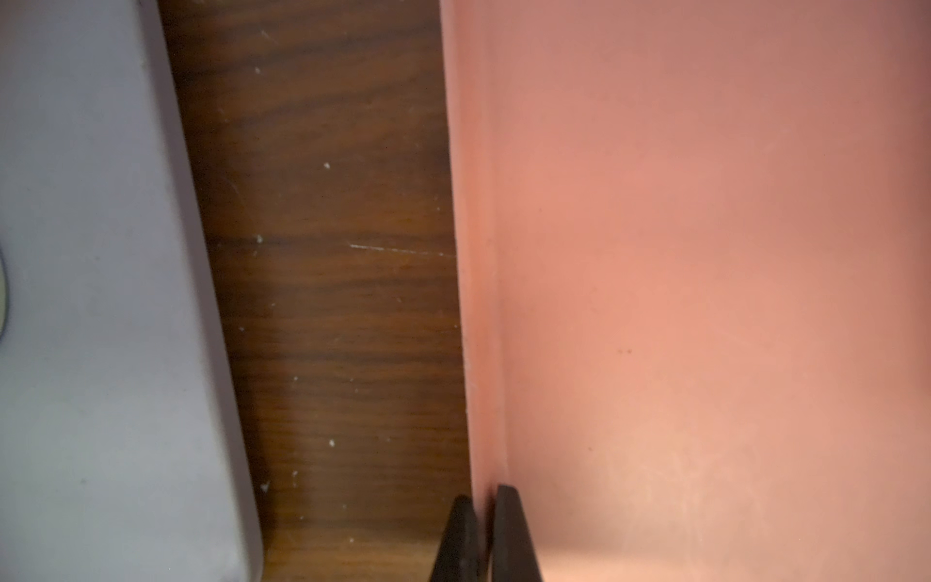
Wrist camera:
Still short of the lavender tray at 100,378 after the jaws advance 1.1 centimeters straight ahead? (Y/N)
Y
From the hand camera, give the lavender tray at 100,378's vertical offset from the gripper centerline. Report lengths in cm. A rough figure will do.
Nudge it 2 centimeters up.
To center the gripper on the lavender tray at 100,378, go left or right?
From what I can see, left.
